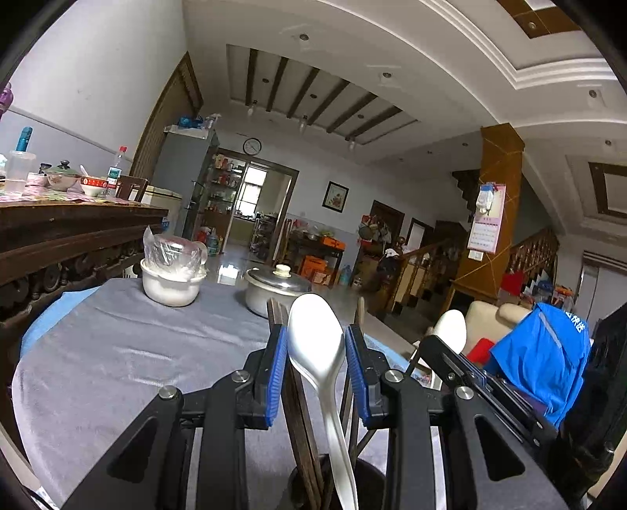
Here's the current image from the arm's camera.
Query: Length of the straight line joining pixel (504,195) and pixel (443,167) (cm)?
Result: Taking depth into account, pixel (504,195) and pixel (443,167) are 274.2 cm apart.
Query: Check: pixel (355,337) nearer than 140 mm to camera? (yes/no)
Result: yes
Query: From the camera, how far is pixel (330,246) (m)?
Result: Pixel (330,246) is at a depth of 4.380 m.
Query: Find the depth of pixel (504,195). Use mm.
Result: In this image, the depth of pixel (504,195) is roughly 1677 mm.
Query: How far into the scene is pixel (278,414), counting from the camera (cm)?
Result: The depth of pixel (278,414) is 29.9 cm.
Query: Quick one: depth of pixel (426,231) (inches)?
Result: The distance from the camera to pixel (426,231) is 228.9 in.
